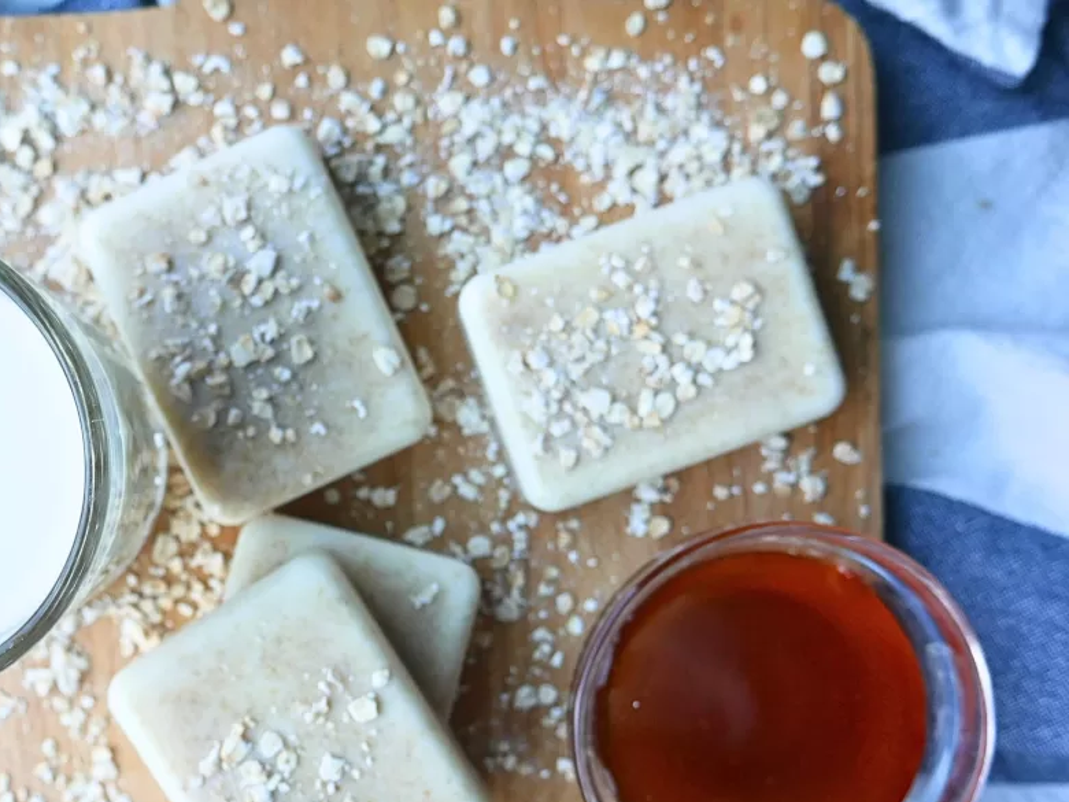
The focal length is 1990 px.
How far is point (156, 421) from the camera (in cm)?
42.7
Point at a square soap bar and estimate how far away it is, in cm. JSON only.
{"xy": [306, 761], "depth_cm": 41.8}
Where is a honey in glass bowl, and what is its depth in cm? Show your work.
Position in the image: (783, 725)
Opposite edges: (581, 772), (986, 676)
Size in the image = sqrt((986 - 581)^2 + (772 - 676)^2) = 416 px
Real size ≈ 8.6 cm
Distance from the camera = focal length * real size / size in the image = 1990 * 8.6 / 416 = 41.1 cm
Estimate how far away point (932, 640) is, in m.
0.408
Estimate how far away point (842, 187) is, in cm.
43.9
